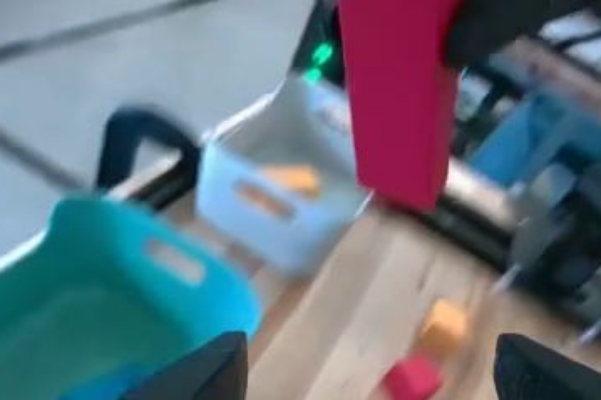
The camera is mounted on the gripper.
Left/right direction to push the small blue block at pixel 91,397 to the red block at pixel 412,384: right.
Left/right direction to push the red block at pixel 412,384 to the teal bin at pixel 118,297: left.
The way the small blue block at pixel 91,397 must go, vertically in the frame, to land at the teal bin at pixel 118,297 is up.
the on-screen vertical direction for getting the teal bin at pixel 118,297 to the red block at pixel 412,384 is down
